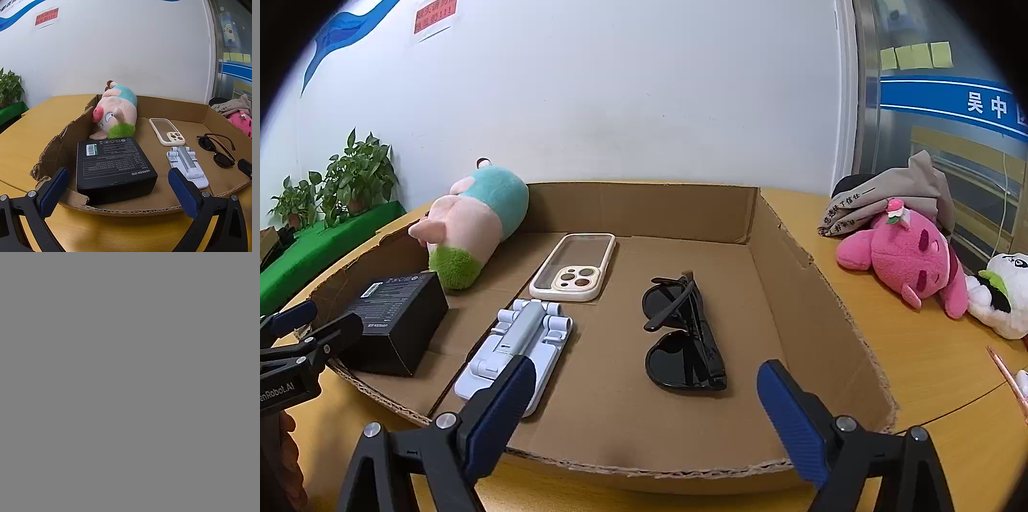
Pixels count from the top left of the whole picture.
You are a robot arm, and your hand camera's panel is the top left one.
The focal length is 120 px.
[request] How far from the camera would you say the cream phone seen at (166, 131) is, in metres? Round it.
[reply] 0.32 metres
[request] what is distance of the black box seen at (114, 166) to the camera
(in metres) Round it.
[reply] 0.14 metres
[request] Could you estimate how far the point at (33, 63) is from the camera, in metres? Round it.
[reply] 0.66 metres
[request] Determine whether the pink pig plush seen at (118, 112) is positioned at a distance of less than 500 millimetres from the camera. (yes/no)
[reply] yes
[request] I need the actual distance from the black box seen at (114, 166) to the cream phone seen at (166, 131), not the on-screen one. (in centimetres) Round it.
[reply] 22 centimetres
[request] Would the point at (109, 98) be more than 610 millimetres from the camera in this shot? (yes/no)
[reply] no
